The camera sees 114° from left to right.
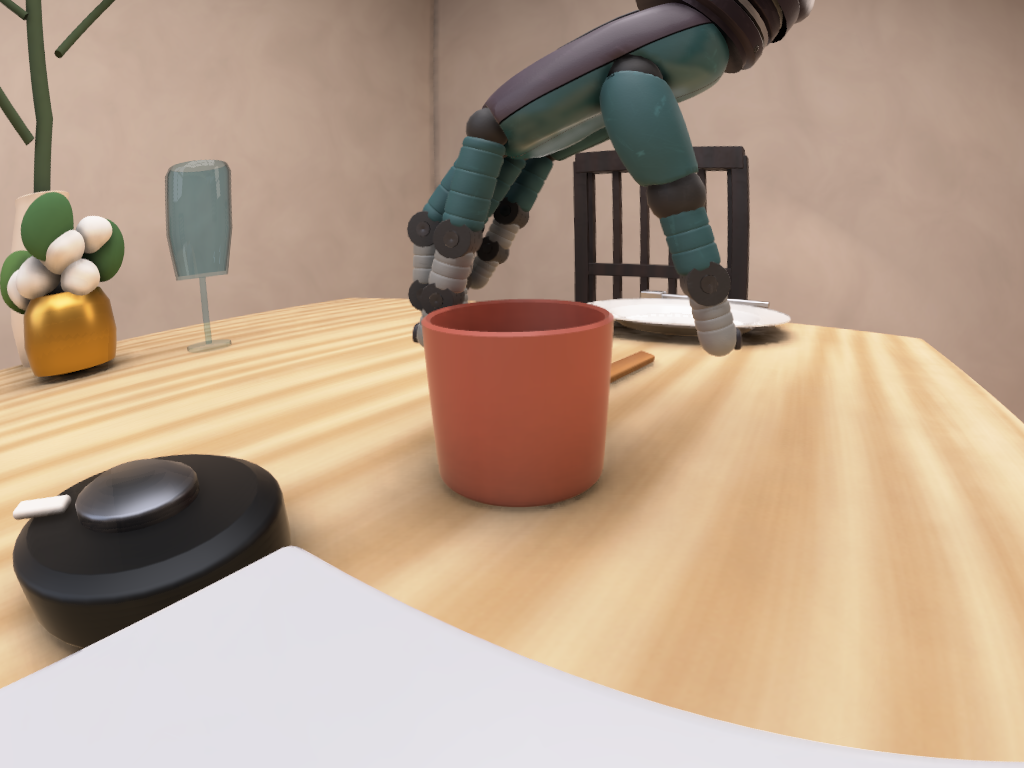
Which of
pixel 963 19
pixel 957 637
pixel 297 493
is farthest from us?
pixel 963 19

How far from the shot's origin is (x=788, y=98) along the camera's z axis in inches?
70.48

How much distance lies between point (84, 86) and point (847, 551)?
7.332 feet

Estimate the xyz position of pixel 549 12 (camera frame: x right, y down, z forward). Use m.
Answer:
(0.200, -1.979, 2.243)

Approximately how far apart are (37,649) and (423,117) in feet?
10.247

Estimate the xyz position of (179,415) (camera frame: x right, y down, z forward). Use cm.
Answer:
(-20.5, 1.9, 27.2)

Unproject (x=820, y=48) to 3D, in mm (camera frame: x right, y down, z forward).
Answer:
(1355, -1473, 1636)

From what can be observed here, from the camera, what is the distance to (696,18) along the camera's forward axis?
0.148 metres

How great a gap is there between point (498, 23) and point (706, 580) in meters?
3.092

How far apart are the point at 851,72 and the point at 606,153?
156.9cm

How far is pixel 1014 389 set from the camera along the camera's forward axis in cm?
149.9

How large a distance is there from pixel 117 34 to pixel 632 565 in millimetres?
2293

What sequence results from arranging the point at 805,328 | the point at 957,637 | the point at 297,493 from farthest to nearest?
the point at 805,328, the point at 297,493, the point at 957,637

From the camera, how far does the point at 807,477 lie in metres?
0.180

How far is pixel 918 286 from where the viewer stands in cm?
168.9

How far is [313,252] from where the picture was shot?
2.250 metres

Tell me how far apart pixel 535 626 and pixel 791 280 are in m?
2.310

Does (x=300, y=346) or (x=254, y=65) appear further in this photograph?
(x=254, y=65)

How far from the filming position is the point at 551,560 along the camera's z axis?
140 mm

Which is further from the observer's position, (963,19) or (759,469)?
(963,19)

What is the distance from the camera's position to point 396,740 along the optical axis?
0.023m

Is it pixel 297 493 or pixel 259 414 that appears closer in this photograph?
pixel 297 493

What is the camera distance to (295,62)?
192.5 centimetres
